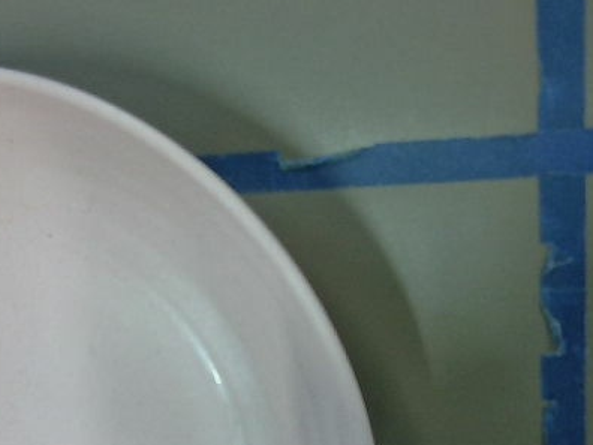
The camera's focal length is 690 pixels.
What's the camera depth reading for the spot at pixel column 481, row 3?
A: 9.7 centimeters
B: 15.2 centimeters

B

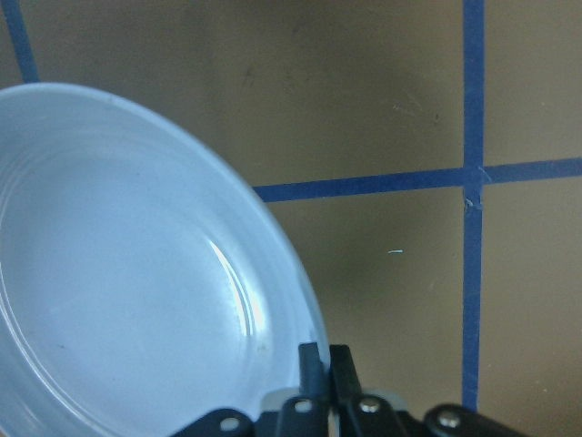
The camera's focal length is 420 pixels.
What's the camera depth reading for the spot at pixel column 333, row 390?
A: 13.4 centimeters
B: 8.5 centimeters

A

